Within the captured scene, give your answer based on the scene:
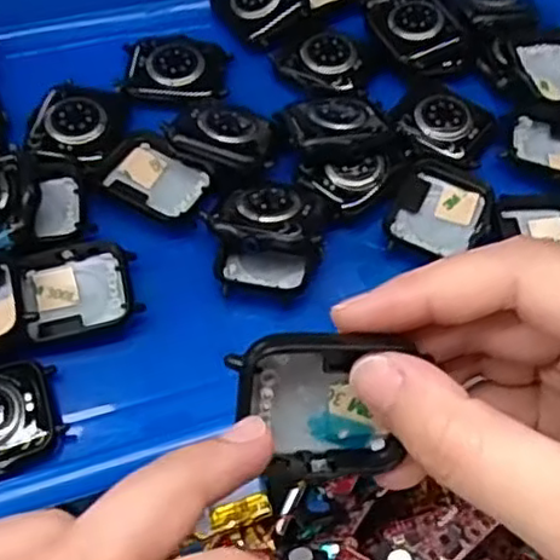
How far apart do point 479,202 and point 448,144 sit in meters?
0.03

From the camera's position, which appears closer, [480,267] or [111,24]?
[480,267]

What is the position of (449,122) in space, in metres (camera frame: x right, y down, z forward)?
(0.072, -0.066, 0.327)

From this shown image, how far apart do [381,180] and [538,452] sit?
0.570 feet

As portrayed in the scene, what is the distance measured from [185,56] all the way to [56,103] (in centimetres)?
5.9

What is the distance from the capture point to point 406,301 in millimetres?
169

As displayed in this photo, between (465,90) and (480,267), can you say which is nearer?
(480,267)

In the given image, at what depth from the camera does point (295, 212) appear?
29.0cm

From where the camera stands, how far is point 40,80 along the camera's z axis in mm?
345

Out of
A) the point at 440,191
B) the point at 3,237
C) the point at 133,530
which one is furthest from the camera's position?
the point at 440,191

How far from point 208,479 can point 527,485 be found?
6.5cm

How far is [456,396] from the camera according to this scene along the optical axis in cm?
16.4

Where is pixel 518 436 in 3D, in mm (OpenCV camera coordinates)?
(50, 33, 159)

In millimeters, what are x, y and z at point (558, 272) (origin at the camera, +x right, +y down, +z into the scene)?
(58, -2, 159)

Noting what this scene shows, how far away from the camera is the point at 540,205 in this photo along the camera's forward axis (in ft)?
1.04

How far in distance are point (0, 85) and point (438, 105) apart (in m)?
0.19

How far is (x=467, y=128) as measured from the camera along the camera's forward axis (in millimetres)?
327

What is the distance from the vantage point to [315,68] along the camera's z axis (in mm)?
342

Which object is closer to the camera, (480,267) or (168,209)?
(480,267)

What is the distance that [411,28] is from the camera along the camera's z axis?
34.5cm

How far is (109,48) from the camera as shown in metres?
0.36

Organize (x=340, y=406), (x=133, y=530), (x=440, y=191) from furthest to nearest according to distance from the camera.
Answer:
(x=440, y=191) > (x=340, y=406) > (x=133, y=530)

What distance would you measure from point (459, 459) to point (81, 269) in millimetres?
177
